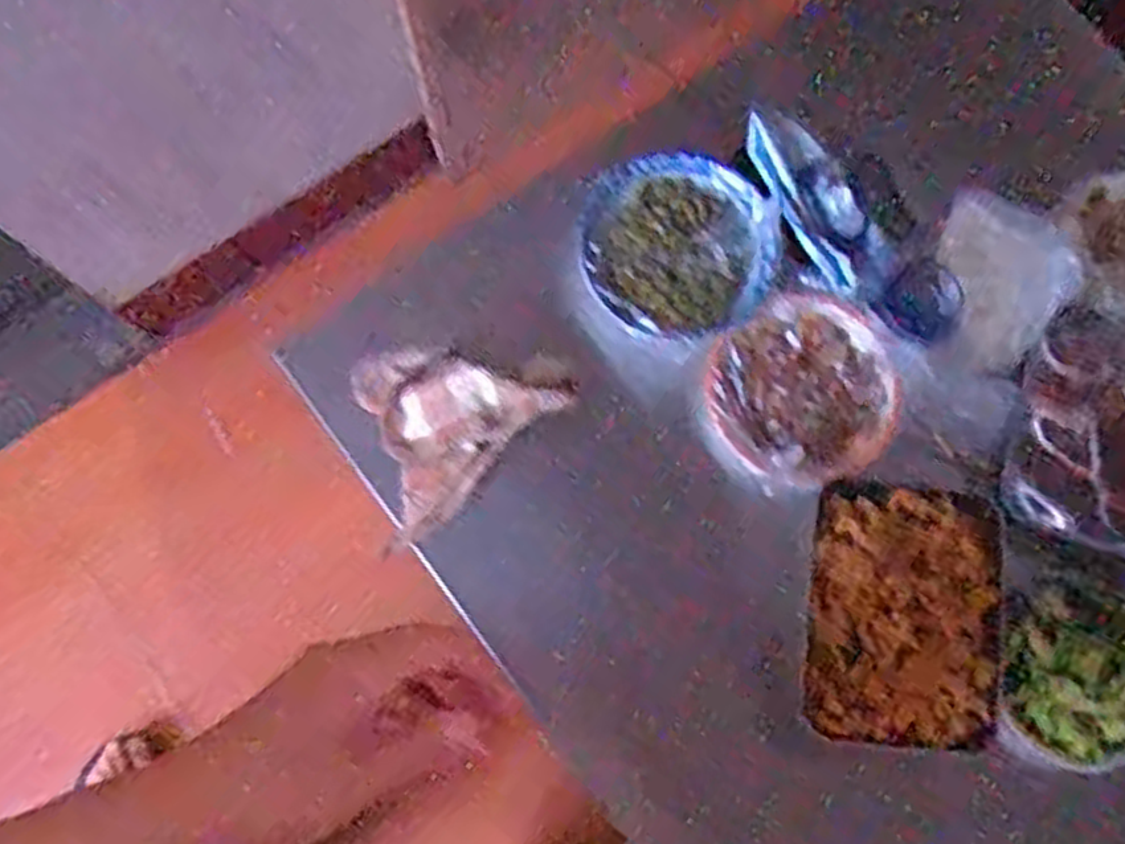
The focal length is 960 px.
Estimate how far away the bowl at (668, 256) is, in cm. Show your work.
Edges: (579, 242), (782, 242)
Real size ≈ 21.0 cm
Apparent size = 782 - 579 = 203 px
Distance = focal length × real size / apparent size = 960 × 21.0 / 203 = 99.3 cm
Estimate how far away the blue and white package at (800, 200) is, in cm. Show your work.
Edges: (753, 108), (856, 296)
Real size ≈ 22.7 cm
Apparent size = √((856 - 753)² + (296 - 108)²) = 214 px
Distance = focal length × real size / apparent size = 960 × 22.7 / 214 = 101.8 cm
